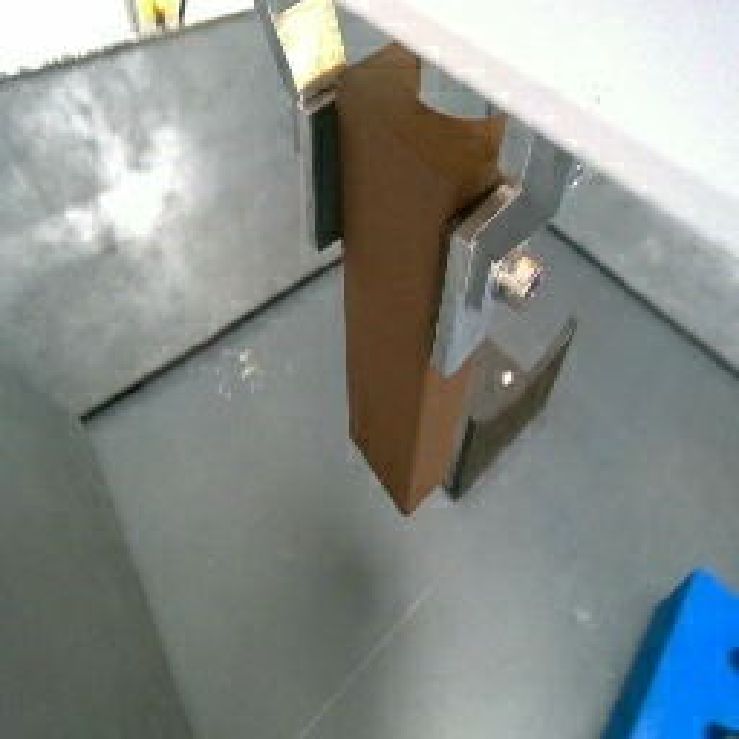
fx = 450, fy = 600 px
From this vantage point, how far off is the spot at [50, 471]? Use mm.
304 millimetres
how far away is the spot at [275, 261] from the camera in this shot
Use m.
0.442 metres
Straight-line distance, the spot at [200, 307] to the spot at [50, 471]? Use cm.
15.5 centimetres
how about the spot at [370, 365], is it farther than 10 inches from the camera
no
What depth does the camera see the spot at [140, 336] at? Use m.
0.383 metres
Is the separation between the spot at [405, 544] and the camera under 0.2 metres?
no
